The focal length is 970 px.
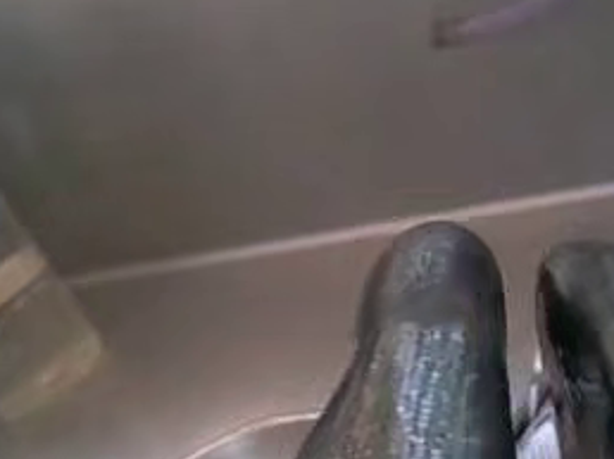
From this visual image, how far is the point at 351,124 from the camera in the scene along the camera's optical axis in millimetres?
542

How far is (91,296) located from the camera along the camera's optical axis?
2.190 feet

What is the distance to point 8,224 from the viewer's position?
1.868ft

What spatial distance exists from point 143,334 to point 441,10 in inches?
10.90

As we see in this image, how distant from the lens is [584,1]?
0.456 metres

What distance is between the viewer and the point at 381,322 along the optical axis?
0.253 ft

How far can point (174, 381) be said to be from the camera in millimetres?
564

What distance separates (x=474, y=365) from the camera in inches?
2.78

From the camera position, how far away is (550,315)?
0.311 ft

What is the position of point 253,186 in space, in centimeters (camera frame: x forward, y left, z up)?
(59.0, 3.2, 2.7)

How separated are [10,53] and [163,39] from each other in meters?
0.100

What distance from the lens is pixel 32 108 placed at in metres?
0.600

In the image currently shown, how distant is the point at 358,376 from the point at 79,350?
562 millimetres

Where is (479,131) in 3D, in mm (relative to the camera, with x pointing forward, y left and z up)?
(521, -96, 55)

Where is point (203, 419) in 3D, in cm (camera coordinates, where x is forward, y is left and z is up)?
(53.0, 5.6, -10.4)

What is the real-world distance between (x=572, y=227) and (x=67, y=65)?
30.6 cm

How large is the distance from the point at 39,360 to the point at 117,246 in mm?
94
